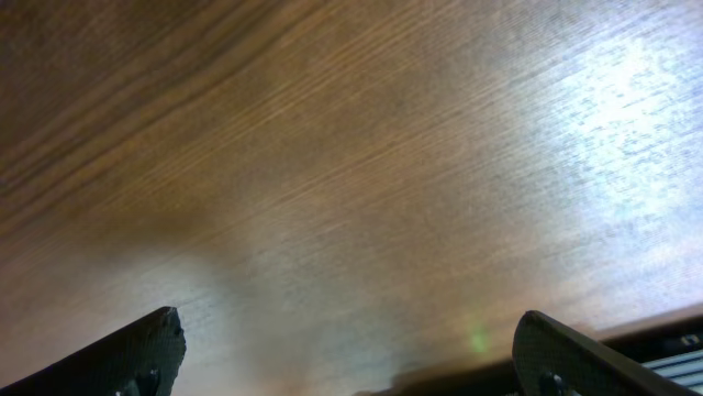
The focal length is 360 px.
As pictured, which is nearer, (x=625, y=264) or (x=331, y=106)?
(x=331, y=106)

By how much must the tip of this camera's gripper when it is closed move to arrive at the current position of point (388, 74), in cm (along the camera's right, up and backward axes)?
(1.9, 9.2, -7.3)

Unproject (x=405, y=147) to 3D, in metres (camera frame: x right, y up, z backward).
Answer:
(0.030, 0.026, -0.189)

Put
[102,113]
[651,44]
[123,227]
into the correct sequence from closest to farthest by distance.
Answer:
[651,44]
[102,113]
[123,227]

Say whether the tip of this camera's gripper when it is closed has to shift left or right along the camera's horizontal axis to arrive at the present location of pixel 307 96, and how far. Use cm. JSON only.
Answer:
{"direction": "left", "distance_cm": 2.0}

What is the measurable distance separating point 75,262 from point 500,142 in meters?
0.292

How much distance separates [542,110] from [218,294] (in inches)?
9.52

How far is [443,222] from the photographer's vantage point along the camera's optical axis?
8.56 inches

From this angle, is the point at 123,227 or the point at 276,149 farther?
the point at 123,227

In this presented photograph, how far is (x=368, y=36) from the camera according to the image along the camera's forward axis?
0.158 m

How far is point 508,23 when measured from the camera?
0.153m

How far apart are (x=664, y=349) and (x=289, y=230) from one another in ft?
0.960

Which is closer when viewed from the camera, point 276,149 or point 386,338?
point 276,149

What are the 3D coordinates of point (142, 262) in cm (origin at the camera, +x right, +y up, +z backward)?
(-14.4, -4.6, -24.8)

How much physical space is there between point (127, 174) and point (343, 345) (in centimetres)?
20.7

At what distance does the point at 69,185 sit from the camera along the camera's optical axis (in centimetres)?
21.2

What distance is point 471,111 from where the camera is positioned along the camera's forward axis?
0.176m

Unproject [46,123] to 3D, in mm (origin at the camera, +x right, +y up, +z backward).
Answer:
(-162, 39, -189)

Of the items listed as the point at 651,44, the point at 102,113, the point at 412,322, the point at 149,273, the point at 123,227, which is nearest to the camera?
the point at 651,44

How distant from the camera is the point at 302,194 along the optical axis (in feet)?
0.687

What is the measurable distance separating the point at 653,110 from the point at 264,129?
7.61 inches

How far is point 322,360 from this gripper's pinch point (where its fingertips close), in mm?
243

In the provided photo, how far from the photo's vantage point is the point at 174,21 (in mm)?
158

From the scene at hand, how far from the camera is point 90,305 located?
10.98 inches

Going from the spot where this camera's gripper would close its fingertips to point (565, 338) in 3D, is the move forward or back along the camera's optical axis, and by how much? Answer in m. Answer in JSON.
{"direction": "back", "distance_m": 0.020}

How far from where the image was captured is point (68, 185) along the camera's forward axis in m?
0.212

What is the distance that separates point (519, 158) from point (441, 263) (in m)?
0.085
